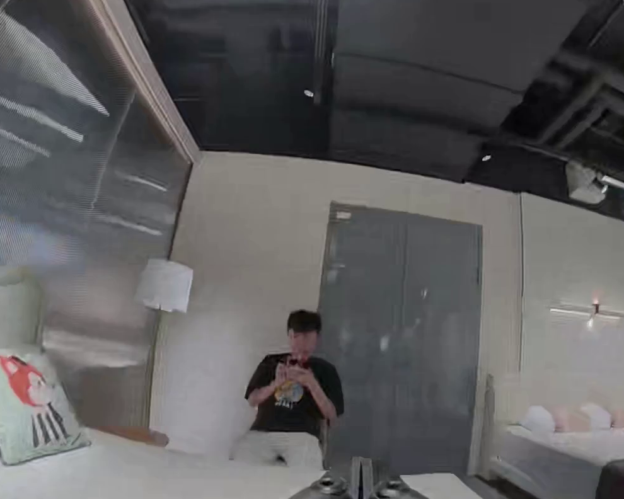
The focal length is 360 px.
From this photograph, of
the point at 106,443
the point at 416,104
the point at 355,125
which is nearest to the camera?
the point at 106,443

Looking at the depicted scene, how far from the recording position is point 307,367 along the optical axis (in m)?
1.88

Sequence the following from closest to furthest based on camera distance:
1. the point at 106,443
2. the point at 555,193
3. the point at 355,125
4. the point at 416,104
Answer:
the point at 106,443 → the point at 416,104 → the point at 355,125 → the point at 555,193

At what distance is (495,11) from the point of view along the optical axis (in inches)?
60.51

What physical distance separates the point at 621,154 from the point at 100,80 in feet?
17.35

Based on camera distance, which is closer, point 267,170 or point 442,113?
point 442,113

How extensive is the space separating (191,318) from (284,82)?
2.61 metres

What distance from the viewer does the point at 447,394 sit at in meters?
2.74

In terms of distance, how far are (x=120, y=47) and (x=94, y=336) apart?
1.82m

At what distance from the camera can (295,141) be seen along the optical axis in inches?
137.91

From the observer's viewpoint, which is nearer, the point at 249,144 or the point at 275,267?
the point at 275,267

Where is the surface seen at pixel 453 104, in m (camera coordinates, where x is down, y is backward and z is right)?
(-1.100, -2.382, 0.986)

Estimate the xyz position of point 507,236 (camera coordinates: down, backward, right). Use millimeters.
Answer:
(-176, -3146, 1885)

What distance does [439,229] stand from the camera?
10.454ft

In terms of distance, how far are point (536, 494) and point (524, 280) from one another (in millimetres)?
2010

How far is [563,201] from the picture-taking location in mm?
3272

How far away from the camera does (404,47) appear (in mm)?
1982

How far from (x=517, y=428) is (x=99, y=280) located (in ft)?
10.63

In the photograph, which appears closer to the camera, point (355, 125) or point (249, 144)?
point (355, 125)

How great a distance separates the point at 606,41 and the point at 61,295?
4606 millimetres

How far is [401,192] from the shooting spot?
330.4 cm

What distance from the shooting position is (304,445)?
1.48 meters

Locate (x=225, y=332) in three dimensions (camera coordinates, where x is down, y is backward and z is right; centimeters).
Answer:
(67.8, -292.1, -73.5)
